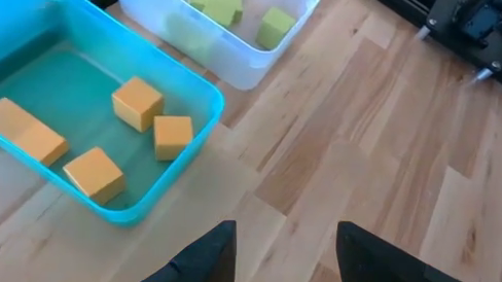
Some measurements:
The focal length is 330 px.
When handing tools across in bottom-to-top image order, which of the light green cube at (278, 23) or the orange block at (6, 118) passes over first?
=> The orange block.
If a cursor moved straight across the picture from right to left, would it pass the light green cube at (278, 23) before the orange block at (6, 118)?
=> Yes.
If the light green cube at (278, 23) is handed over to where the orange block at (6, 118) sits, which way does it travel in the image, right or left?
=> Left.
